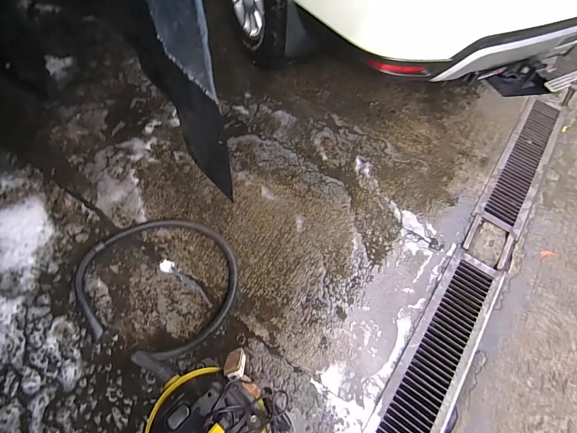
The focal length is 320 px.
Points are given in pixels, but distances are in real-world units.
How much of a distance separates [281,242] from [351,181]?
483 mm

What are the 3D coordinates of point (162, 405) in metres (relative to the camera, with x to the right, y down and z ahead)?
(-0.331, 0.496, 0.850)

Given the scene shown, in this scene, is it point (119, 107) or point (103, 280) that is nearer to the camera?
point (103, 280)

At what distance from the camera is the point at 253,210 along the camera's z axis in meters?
1.482

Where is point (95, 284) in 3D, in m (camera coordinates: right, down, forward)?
(-0.761, 0.266, 1.274)

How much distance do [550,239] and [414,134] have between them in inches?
32.52

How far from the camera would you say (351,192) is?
5.178 feet

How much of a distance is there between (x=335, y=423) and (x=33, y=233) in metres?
1.397

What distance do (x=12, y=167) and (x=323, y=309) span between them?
1.530 meters

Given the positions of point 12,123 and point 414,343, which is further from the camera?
point 12,123

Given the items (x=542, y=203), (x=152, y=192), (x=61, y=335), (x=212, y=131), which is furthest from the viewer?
(x=542, y=203)

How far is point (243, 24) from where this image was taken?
179.7 cm

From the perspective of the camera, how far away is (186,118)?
120.2 centimetres

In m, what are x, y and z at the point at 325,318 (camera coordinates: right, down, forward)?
(0.150, 0.410, 1.293)

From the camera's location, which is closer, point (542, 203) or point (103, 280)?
point (103, 280)

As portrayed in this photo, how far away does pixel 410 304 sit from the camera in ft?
4.431

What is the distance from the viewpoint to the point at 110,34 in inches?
74.46

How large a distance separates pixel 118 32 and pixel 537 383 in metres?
2.627

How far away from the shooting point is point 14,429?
3.468ft

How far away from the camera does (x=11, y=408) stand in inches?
42.50

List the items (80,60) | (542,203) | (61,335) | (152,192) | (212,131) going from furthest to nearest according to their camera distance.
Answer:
1. (80,60)
2. (542,203)
3. (152,192)
4. (61,335)
5. (212,131)

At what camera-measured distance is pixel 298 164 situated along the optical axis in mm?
1624

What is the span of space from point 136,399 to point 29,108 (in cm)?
145.9
